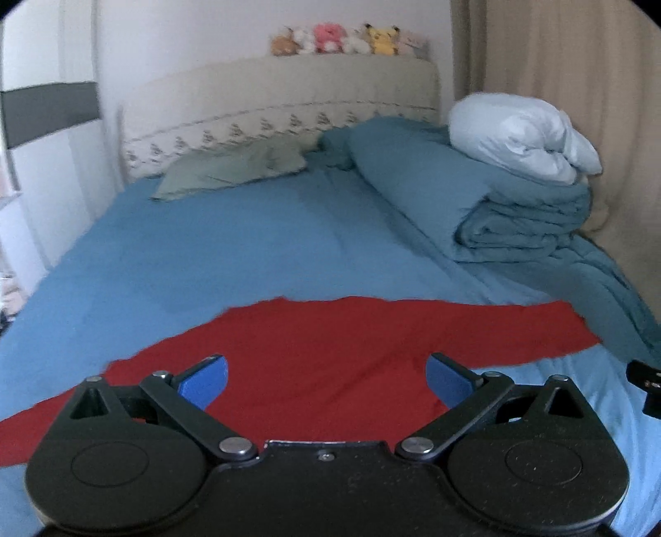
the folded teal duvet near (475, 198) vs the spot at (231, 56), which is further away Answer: spot at (231, 56)
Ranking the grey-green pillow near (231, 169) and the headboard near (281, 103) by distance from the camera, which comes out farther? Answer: headboard
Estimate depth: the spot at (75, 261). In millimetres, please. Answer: 660
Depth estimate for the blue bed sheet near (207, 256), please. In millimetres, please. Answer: 656
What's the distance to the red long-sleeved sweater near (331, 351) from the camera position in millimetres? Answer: 417
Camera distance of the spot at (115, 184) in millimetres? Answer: 1359
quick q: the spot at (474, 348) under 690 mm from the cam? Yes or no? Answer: yes
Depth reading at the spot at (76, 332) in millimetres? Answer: 436
